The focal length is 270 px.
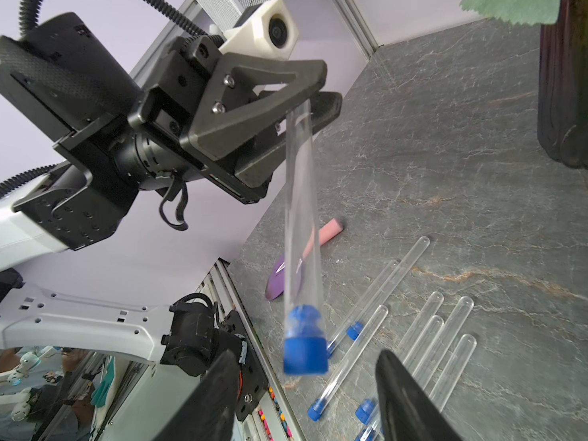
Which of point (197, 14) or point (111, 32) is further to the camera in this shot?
point (197, 14)

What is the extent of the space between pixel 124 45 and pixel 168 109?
1.770 feet

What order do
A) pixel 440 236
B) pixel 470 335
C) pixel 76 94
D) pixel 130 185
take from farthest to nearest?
1. pixel 440 236
2. pixel 470 335
3. pixel 130 185
4. pixel 76 94

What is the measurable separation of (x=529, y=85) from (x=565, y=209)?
0.195 m

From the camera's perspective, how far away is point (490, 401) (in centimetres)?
23.6

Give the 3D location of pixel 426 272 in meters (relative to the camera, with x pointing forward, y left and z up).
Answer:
(0.332, -0.168, -0.061)

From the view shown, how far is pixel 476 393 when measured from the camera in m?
0.245

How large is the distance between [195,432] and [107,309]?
399mm

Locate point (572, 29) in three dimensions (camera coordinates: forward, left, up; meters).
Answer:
(0.193, -0.214, 0.136)

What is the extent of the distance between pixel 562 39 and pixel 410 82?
0.366 m

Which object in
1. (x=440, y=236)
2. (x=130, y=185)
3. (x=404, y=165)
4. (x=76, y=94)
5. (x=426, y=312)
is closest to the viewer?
(x=76, y=94)

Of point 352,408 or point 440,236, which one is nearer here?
point 352,408

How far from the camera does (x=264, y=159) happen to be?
15.7 cm

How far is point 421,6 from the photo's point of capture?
0.562 m

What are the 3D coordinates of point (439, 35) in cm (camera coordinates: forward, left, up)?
(55.4, -31.2, 36.9)

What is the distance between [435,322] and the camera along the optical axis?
0.295 meters

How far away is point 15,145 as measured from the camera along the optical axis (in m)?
0.524

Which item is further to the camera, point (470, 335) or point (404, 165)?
point (404, 165)

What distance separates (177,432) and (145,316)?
15.42 inches

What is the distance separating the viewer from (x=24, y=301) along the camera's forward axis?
340 mm

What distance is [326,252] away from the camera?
476 millimetres

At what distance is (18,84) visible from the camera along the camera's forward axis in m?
0.159

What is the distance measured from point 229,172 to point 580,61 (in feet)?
0.953
